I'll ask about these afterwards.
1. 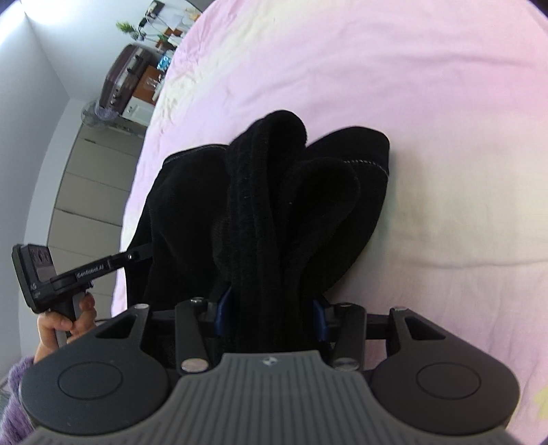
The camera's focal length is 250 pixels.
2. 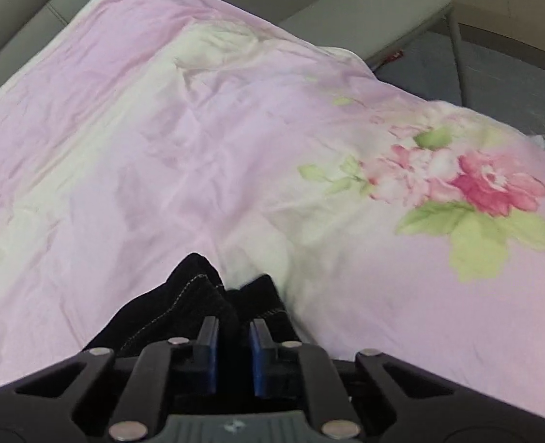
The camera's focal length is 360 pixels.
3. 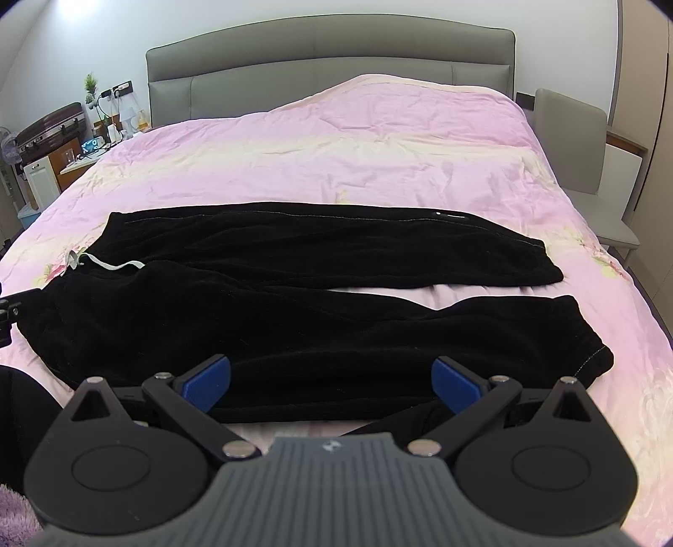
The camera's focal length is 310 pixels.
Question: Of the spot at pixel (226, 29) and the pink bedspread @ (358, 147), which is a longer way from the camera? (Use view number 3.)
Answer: The spot at pixel (226, 29)

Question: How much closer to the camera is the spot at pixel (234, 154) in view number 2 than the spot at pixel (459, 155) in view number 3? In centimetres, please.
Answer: 45.6 centimetres

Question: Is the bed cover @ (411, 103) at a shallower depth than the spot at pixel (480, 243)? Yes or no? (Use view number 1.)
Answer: No

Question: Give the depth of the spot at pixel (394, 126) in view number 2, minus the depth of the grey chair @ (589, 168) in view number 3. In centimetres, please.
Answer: -67.9 centimetres

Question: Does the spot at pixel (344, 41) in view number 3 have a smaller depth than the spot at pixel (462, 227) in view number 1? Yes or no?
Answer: No

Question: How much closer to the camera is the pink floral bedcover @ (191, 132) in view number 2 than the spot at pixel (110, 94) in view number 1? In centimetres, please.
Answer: 96.8 centimetres

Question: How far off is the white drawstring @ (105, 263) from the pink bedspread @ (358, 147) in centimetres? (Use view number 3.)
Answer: Around 72.6 centimetres

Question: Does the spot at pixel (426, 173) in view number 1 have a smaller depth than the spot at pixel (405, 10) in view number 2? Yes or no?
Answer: Yes

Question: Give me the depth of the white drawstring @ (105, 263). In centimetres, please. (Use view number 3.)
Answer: Around 48.9 centimetres

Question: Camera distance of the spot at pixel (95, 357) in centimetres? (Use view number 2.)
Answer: Around 7.8 centimetres

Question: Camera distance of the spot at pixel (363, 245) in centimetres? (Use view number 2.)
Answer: Around 24.3 centimetres

